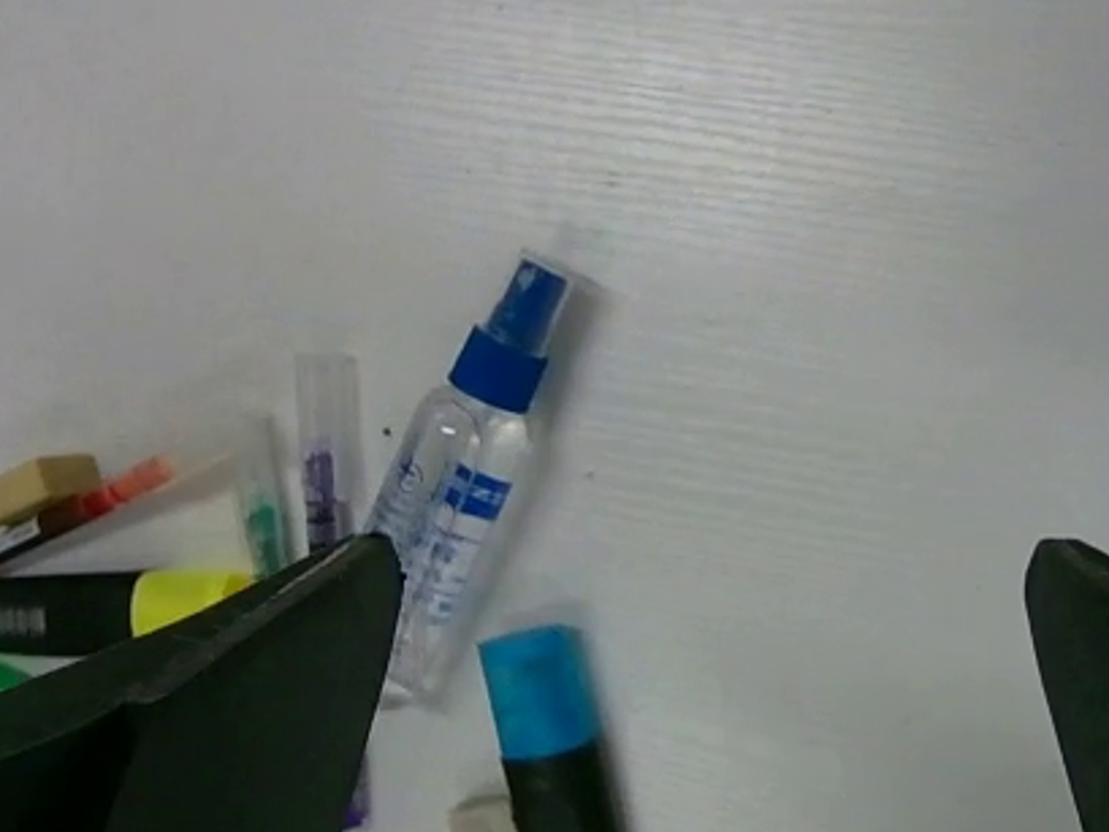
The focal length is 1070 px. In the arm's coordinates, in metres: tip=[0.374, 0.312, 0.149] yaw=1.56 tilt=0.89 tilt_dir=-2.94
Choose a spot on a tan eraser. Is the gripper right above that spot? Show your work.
Tan eraser: pixel (39, 483)
Spot straight below the gripper: (845, 497)
Offset right in the picture ≈ -0.238 m
Offset up in the picture ≈ 0.001 m
Picture right, in the arm's axes = (cos(yaw), sin(yaw)) = (cos(1.56), sin(1.56)) = (0.011, 1.000)
Picture up, in the arm's axes = (-sin(yaw), cos(yaw)) = (-1.000, 0.011)
Move = offset right × picture right + offset up × picture up = -0.238 × (0.011, 1.000) + 0.001 × (-1.000, 0.011) = (-0.004, -0.238) m
Goal = tip + move = (0.374, 0.312) + (-0.004, -0.238) = (0.370, 0.074) m
Length of the move = √((-0.004)² + (-0.238)²) = 0.238 m
Lined up (within 0.02 m)? 0.238 ≥ 0.02, so no
